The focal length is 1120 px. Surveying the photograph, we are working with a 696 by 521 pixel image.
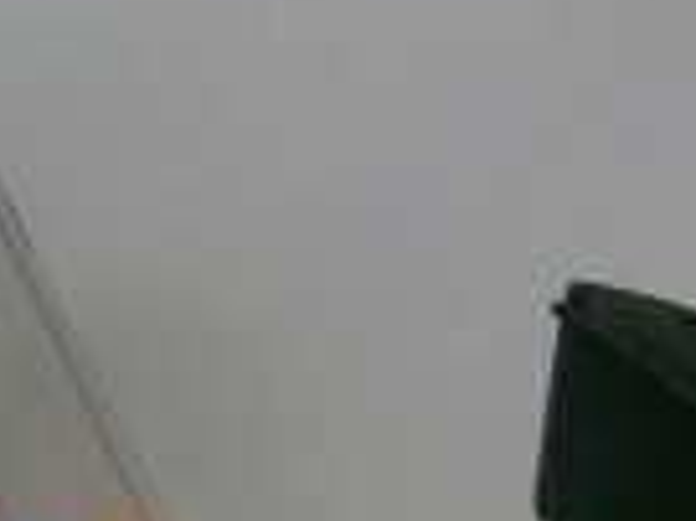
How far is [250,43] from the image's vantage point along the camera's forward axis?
28.6 cm

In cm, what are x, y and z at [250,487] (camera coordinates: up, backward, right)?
(-4.4, -21.7, -1.9)

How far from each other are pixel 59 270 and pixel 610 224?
0.130m

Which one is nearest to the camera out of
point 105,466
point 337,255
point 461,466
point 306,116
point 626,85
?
point 105,466

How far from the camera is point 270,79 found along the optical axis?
0.281 m

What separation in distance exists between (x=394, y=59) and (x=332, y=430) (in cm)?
10.8

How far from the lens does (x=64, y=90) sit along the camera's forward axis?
0.260 m

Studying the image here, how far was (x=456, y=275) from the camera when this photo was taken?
0.262 metres

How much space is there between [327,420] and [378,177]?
0.067 metres

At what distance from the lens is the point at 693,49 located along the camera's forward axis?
0.329m

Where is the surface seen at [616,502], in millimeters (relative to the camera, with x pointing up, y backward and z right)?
(-19, -94, 20)

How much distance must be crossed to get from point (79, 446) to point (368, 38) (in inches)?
5.48

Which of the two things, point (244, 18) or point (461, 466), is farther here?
point (244, 18)

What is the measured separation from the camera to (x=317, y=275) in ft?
0.823

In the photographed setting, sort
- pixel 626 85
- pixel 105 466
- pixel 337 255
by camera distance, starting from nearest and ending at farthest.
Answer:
pixel 105 466 → pixel 337 255 → pixel 626 85

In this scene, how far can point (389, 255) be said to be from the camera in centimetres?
26.0

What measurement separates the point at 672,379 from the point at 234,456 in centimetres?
14.2

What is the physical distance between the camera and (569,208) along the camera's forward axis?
283 millimetres

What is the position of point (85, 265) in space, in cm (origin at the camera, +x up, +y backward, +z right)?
(-0.1, -23.5, -5.6)

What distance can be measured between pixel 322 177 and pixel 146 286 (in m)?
0.053

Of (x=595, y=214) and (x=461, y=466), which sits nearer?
(x=461, y=466)

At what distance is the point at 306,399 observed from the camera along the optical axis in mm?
232

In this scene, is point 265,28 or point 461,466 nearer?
point 461,466
